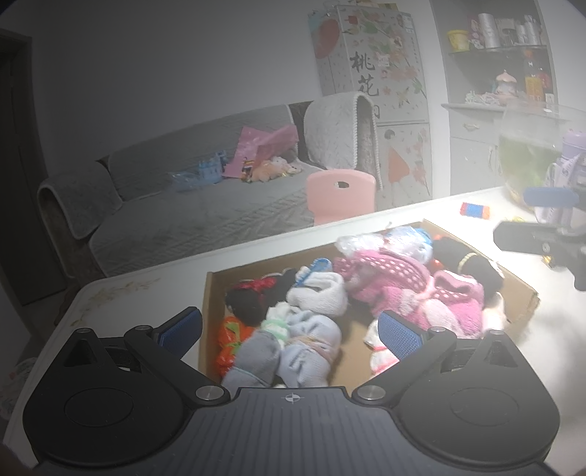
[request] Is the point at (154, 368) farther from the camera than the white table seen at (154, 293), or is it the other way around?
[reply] white table seen at (154, 293)
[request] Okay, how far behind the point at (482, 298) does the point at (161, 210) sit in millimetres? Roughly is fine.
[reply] 914
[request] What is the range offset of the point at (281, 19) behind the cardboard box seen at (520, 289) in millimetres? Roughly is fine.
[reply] 1075
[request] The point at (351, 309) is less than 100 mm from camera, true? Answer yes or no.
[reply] no
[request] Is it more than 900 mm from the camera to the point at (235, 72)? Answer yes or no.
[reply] yes
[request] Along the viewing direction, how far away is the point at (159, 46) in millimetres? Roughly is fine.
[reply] 1172
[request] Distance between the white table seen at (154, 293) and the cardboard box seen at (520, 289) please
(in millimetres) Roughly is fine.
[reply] 505
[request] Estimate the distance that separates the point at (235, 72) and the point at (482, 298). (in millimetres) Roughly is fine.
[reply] 1701
